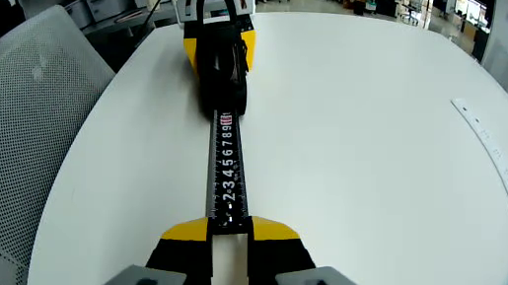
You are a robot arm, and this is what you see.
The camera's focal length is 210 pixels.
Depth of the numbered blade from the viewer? 140 millimetres.
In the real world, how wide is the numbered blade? 25 millimetres.
